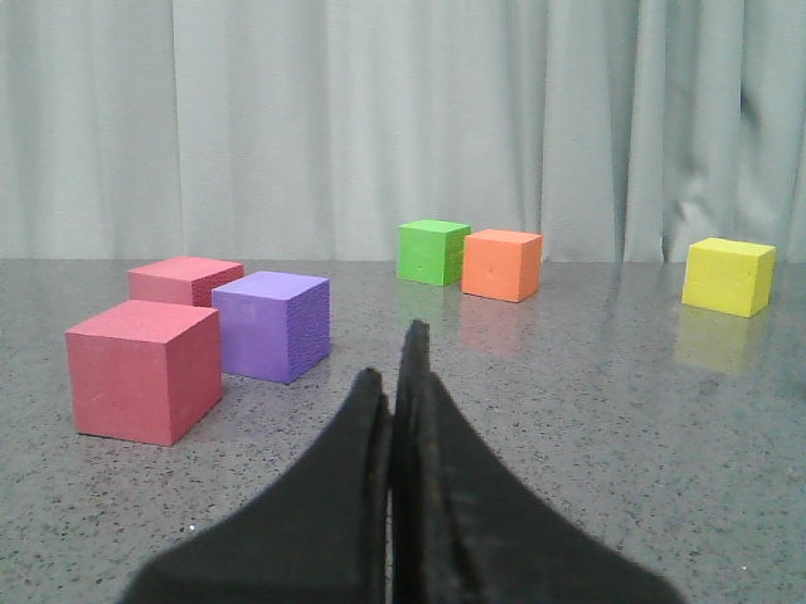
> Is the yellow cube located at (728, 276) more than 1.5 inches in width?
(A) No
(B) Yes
(B) Yes
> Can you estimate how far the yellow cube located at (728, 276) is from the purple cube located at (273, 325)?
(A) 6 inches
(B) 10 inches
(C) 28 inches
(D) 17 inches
(D) 17 inches
